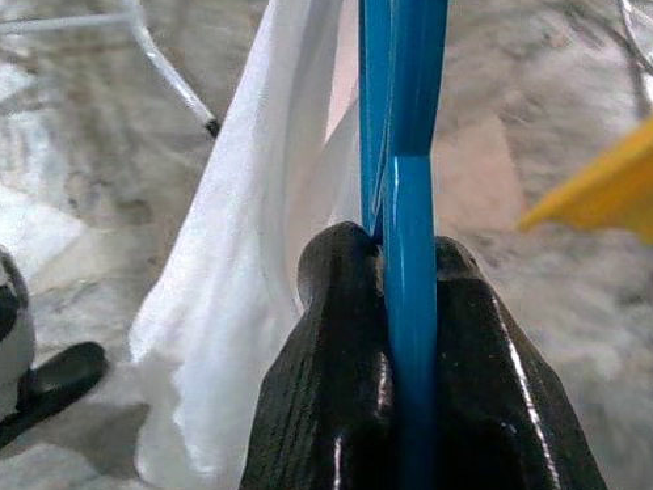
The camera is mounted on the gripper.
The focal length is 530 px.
<question>Verify: the blue bar at 407,205 has smaller depth from the camera than the spot at 564,262.
A: Yes
B: No</question>
<answer>A</answer>
<question>Verify: the spot at 182,62 has smaller depth from the camera than the spot at 614,436.
A: No
B: Yes</question>
<answer>A</answer>
<question>Verify: the spot at 7,62 has smaller depth from the camera than the spot at 417,320.
A: Yes
B: No</question>
<answer>B</answer>
<question>So how far away from us is the spot at 62,15 in this picture?
A: 109.6 cm
B: 55.8 cm</question>
<answer>A</answer>
<question>If I drew a straight line from the blue bar at 407,205 to the spot at 7,62, how long would it be?
A: 74.4 cm
B: 47.4 cm
C: 116.7 cm</question>
<answer>C</answer>
<question>Does the gap between the lens and the spot at 180,15 exceed 84 cm?
A: No
B: Yes</question>
<answer>B</answer>
<question>Tell me the distance between the spot at 182,62 and the spot at 614,436.
A: 53.2 cm
B: 106.2 cm</question>
<answer>B</answer>
